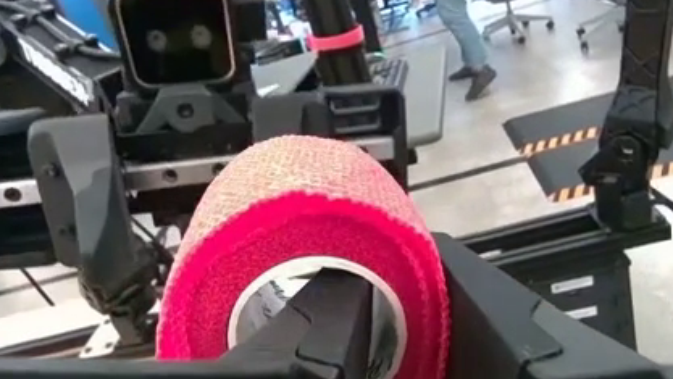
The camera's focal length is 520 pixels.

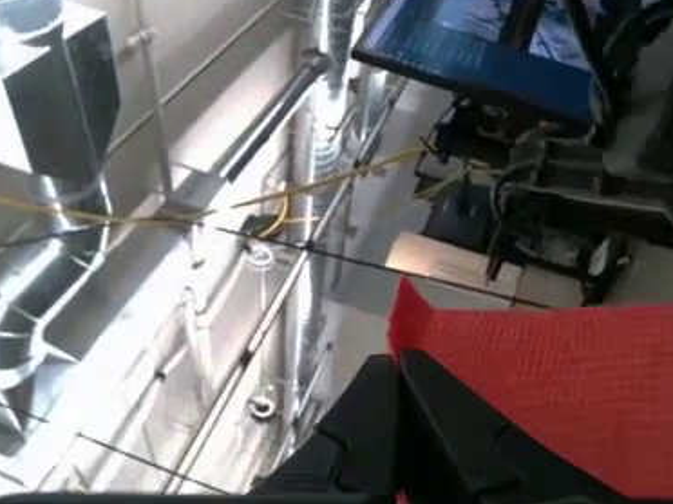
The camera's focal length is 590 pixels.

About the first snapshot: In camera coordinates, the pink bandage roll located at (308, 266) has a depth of 3.4in.
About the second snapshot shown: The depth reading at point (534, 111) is 33.6in.
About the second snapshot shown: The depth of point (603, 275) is 159.6in.
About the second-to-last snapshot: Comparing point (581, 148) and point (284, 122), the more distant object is point (581, 148).
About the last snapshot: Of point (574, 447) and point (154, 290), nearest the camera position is point (574, 447).
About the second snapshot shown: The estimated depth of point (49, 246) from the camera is 96.1in.
